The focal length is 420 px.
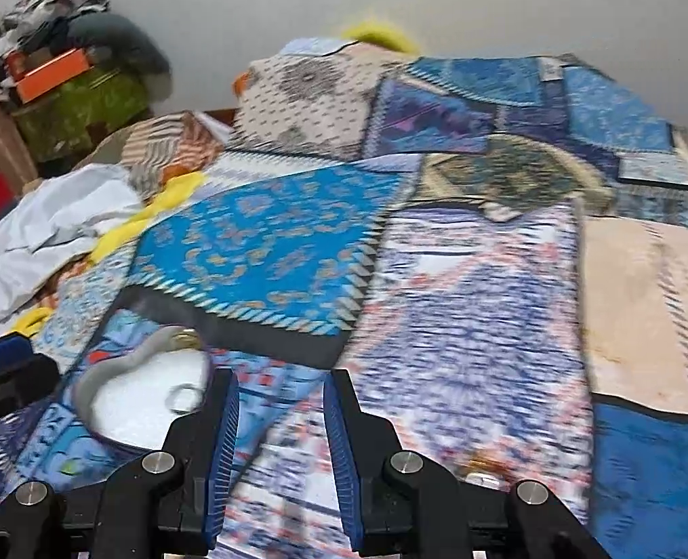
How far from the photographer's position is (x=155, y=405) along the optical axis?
23.4cm

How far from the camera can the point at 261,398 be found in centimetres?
25.8

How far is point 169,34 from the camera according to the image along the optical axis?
1394mm

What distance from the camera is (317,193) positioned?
43.6 centimetres

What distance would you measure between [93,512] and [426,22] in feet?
4.969

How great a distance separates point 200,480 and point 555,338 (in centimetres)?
22.2

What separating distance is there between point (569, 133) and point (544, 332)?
1.581 ft

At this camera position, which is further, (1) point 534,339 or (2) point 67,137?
(2) point 67,137

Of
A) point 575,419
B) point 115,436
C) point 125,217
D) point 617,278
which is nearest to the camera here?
point 575,419

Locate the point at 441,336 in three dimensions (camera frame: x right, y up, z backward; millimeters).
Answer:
(55, -31, -227)

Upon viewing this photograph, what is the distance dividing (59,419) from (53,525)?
25.3cm

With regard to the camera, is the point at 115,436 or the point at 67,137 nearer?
the point at 115,436

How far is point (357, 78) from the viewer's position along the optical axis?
622 mm

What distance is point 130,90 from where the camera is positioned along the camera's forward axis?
1.465 metres

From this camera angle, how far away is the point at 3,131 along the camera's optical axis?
124.6 centimetres

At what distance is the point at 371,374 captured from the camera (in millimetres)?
220

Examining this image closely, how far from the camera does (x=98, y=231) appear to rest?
2.271ft

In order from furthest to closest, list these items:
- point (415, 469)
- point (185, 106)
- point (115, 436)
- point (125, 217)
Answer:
point (185, 106), point (125, 217), point (115, 436), point (415, 469)

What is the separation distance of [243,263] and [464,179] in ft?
0.844

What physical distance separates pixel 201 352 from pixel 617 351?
27.2 centimetres

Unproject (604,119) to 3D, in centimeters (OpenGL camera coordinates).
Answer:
(44.2, 25.6, -55.9)

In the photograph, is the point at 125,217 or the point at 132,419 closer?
the point at 132,419

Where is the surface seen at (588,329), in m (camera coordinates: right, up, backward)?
(0.160, -0.031, -0.237)
